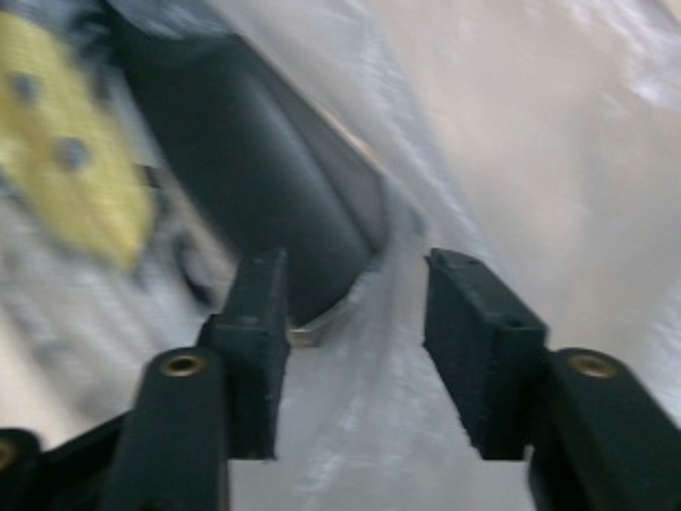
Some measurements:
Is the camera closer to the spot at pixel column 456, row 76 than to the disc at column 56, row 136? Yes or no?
No
